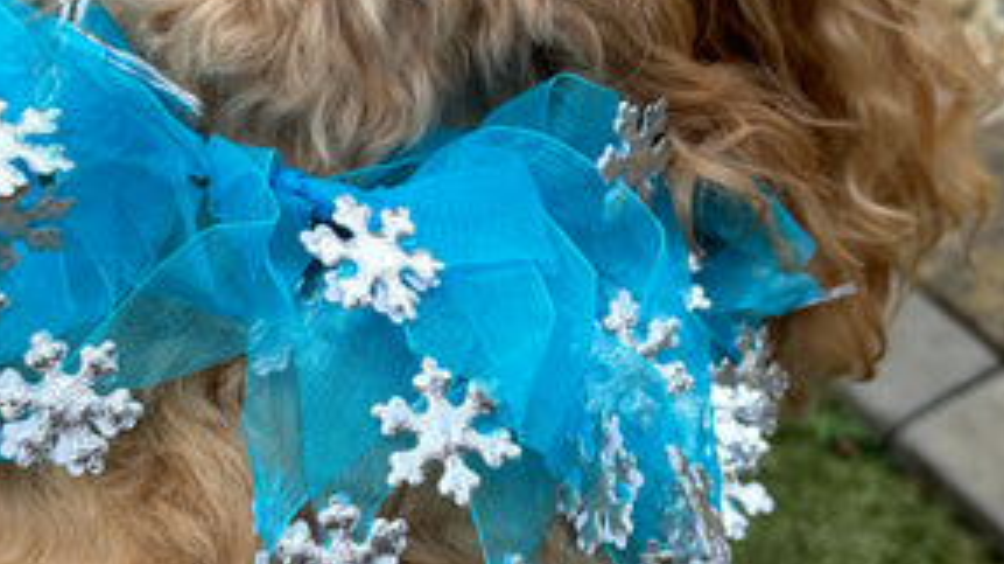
I'd like the distance from the camera to the grey paving slab at pixel (921, 366). Report lengths in millimeters.

1247 mm.

How much farther away does the spot at pixel (893, 418) sit than the spot at pixel (50, 190) in millimeters?

561 mm.

Would you say the dog costume accessory or the spot at pixel (872, 113) is farther from the camera?

The spot at pixel (872, 113).

Range to the spot at pixel (250, 40) in millimeters?

673 mm.

dist the dog costume accessory at pixel (334, 320) to the grey paving slab at pixel (921, 366) in millimeters?

656 mm.

